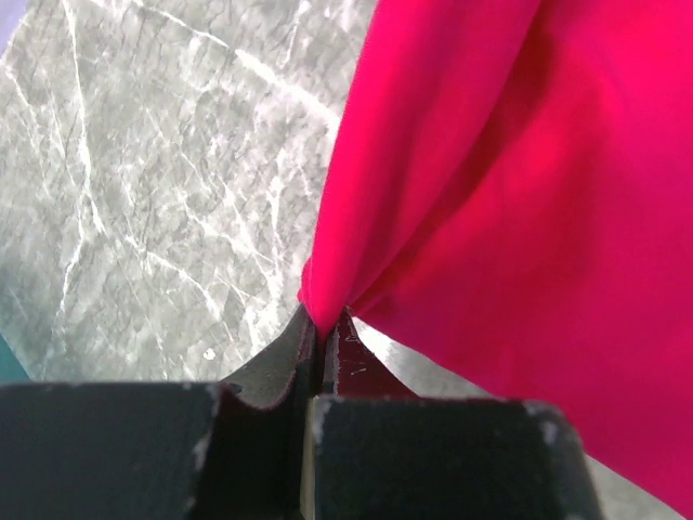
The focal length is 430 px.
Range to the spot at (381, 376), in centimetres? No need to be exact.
8 centimetres

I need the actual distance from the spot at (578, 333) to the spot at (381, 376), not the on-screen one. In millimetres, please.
121 millimetres

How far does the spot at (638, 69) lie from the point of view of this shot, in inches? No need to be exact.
6 inches

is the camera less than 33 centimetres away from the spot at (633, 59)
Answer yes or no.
yes

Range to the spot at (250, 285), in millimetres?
235 millimetres

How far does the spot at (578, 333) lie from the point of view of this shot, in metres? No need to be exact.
0.17 metres

